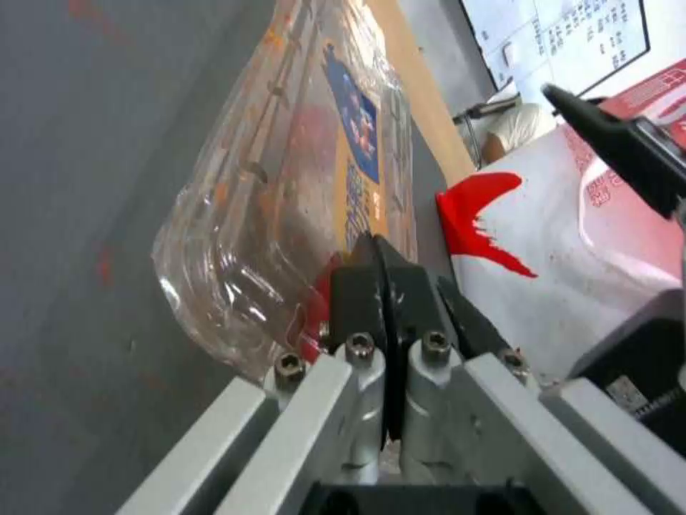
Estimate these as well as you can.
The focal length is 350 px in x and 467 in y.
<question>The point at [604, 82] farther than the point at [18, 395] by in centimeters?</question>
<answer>246.8 centimetres.</answer>
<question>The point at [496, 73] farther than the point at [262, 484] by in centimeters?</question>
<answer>260.1 centimetres.</answer>
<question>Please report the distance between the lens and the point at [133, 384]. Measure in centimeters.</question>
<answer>9.2 centimetres.</answer>
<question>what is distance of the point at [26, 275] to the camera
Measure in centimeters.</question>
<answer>7.9 centimetres.</answer>
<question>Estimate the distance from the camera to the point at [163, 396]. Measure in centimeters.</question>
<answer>9.7 centimetres.</answer>
